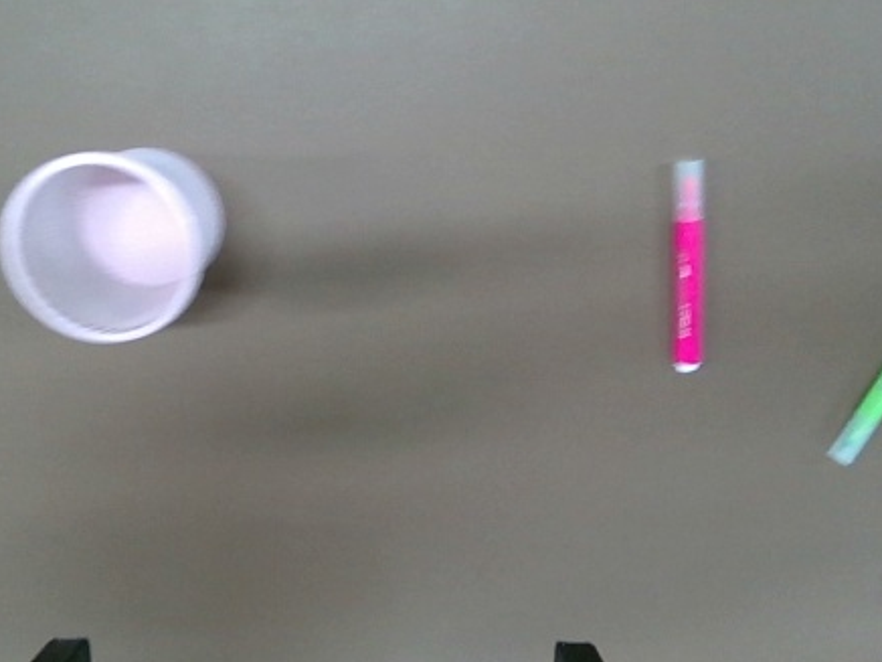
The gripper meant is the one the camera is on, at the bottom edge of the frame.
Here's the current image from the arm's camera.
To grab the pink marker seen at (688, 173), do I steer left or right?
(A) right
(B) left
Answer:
A
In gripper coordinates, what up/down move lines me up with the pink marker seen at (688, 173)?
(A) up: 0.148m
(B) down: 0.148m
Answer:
A
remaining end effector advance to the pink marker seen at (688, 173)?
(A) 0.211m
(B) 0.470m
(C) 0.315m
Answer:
C
